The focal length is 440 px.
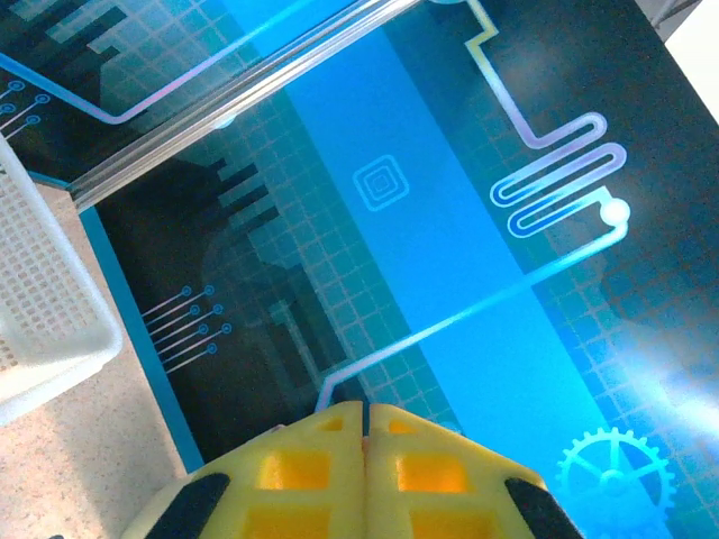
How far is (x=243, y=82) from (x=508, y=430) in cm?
69.6

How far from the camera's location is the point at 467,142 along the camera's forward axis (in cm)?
68.1

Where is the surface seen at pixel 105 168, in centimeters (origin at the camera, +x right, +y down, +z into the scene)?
(-45.0, -17.7, 76.8)

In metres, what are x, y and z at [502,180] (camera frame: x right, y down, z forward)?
(0.219, -0.136, 0.667)

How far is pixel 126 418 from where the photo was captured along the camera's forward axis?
613 mm

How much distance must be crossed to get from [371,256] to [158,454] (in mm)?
433

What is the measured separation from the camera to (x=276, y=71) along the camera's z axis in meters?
0.719

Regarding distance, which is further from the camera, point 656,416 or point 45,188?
point 45,188

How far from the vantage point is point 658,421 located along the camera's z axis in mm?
608

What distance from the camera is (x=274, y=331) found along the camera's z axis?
0.726 m

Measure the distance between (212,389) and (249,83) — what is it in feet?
1.696

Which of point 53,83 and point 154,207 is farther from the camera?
point 154,207

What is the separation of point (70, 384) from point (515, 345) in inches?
22.28

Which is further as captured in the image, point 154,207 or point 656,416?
point 154,207

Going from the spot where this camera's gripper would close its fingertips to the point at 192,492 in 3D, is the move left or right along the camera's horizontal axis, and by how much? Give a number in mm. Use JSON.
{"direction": "left", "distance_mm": 24}

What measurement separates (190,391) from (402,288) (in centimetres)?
40.3

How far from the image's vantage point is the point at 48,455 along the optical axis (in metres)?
0.486

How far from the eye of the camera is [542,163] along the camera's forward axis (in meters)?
0.656

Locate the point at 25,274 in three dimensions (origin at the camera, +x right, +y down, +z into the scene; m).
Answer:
(-0.395, 0.007, 0.511)

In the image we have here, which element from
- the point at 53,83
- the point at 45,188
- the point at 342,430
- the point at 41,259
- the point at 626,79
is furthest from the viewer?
the point at 45,188

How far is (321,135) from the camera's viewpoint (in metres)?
0.729

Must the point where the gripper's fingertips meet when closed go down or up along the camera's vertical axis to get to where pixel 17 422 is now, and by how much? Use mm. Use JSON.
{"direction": "down", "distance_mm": 134}

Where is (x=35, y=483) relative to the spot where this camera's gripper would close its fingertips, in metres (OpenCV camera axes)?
(-0.345, 0.193, 0.366)

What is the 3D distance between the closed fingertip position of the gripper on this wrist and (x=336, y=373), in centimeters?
62.4

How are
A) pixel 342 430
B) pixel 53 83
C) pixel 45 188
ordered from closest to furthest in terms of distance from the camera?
1. pixel 342 430
2. pixel 53 83
3. pixel 45 188

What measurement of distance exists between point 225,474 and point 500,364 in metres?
0.644

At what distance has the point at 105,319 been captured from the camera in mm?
523
